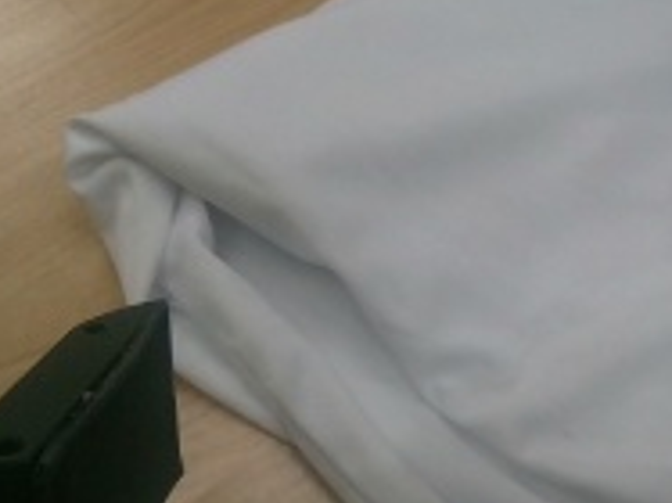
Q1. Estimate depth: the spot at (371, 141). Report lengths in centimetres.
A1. 14.5 centimetres

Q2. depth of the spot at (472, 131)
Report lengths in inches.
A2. 5.9 inches

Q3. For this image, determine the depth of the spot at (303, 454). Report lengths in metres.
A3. 0.129 metres

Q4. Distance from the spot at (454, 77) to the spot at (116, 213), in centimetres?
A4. 7.1 centimetres

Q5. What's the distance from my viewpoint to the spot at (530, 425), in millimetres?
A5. 127 millimetres

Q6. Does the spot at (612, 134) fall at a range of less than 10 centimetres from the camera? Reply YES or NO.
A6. NO

